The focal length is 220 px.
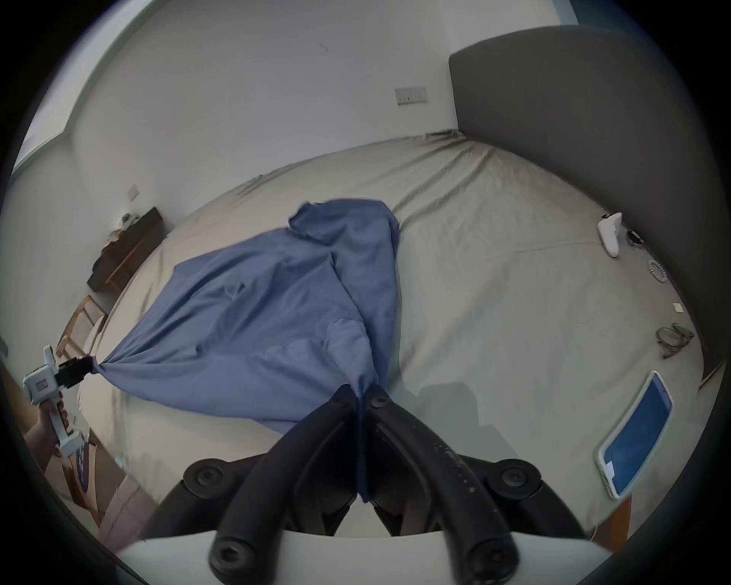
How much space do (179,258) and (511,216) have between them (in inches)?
40.40

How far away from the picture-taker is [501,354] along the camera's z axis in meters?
0.192

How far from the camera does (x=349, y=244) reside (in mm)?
307

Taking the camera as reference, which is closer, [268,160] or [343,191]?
[343,191]

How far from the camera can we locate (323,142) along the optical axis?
1.062 metres

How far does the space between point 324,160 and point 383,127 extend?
419 millimetres

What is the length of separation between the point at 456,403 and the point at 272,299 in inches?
9.62

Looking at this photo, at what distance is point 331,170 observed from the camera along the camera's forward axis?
2.569 feet

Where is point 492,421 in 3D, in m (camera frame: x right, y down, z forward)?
(0.113, 0.115, 0.150)

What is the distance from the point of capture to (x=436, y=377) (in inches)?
7.61

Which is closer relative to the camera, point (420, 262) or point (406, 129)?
point (420, 262)

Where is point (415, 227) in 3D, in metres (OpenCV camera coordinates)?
(0.089, -0.117, 0.366)

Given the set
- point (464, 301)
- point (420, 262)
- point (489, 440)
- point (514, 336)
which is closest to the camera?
point (489, 440)

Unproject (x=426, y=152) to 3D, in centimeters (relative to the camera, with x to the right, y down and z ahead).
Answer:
(23.4, -54.1, 70.3)

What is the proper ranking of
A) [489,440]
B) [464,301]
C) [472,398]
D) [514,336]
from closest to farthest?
[489,440]
[472,398]
[514,336]
[464,301]

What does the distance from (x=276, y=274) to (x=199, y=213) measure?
1.320 metres

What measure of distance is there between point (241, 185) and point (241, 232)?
2.902 feet

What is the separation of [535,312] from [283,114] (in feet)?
4.691

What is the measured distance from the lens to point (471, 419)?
0.517 ft

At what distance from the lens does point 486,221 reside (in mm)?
342

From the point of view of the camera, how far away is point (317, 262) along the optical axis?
0.290 m

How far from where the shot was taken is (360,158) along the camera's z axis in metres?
0.828

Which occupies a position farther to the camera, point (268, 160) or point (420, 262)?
point (268, 160)
